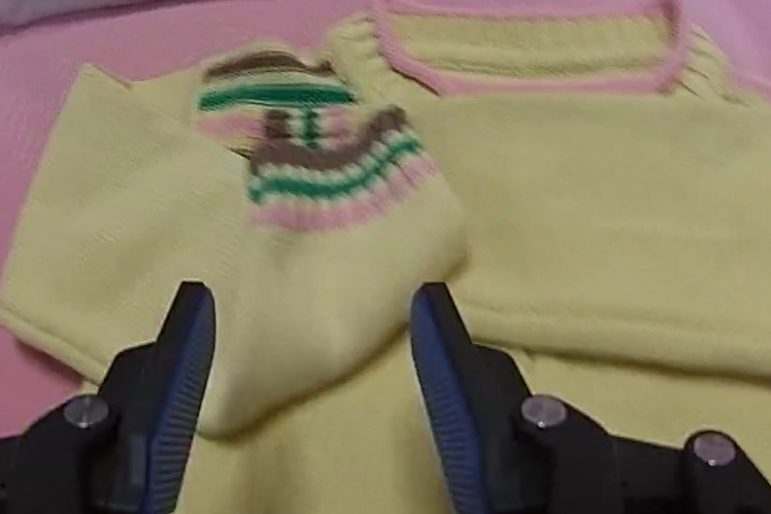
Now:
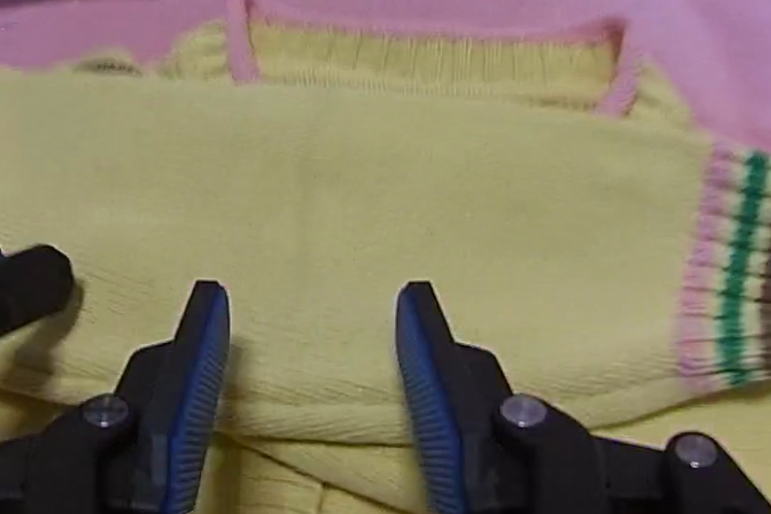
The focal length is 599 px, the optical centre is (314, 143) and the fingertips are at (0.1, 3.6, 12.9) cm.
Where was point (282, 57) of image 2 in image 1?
[422, 41]
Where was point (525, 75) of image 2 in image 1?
[611, 43]
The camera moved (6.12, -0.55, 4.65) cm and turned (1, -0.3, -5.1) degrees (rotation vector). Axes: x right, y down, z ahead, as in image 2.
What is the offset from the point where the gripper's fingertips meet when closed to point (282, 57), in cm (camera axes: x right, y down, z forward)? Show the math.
In image 1: (422, 41)
Lens distortion: small
Without the rotation = (422, 41) rotated by (-1, 0.3, 5.1) degrees = (433, 62)
Parallax in x = 433 - 282 = 151 px
Pixels from centre = 433 - 314 = 119 px
Depth = (focal length * move right - pixels from centre * move ahead) / parallax = (599 * 6.12 - 119 * 4.65) / 151 = (3665.88 - 553.35) / 151 = 3112.53 / 151 = 20.6 cm
Right of the camera = (x - centre x) * depth / focal length = (282 - 314) * 20.6 / 599 = -1.1 cm
Down from the camera = (y - centre y) * depth / focal length = (57 - 143) * 20.6 / 599 = -3.0 cm
From the fingertips = (right, down, depth) - fingertips = (-1.1, -3.0, 20.6) - (0.1, 3.6, 12.9) = (-1.2, -6.6, 7.7) cm
Between the fingers? no
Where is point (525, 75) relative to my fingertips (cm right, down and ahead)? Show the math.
In image 1: (611, 43)
Lens distortion: too large to triangulate
Depth by eye ≈ 17.4 cm
Right of the camera ≈ 6.5 cm
Down from the camera ≈ -2.1 cm
From the fingertips = (right, down, depth) - fingertips = (6.5, -2.1, 17.4) - (0.1, 3.6, 12.9) = (6.4, -5.7, 4.5) cm
Between the fingers? no
